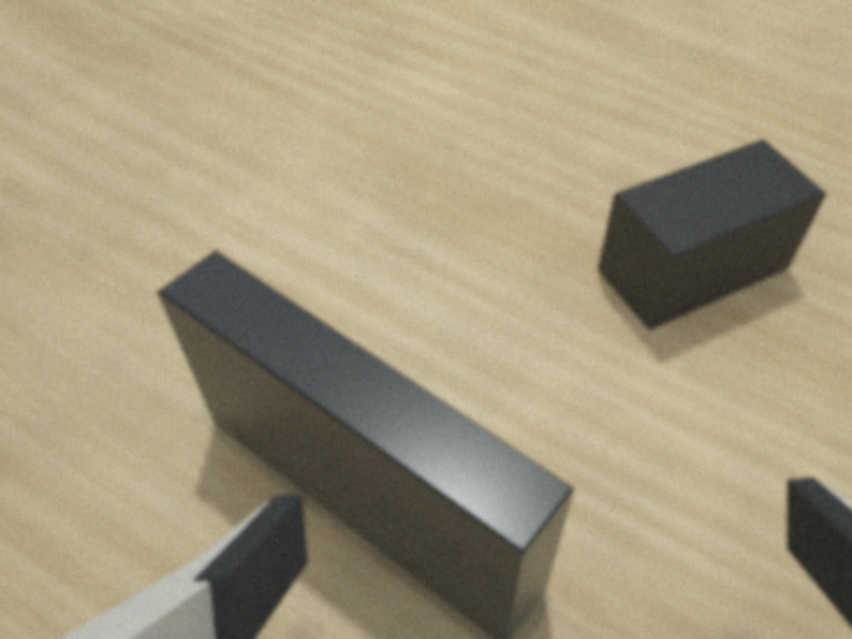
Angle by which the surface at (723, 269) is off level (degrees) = 90
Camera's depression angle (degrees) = 51
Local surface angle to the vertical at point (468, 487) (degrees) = 90
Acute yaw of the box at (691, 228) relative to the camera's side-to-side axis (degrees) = 26
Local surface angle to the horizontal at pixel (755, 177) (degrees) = 0
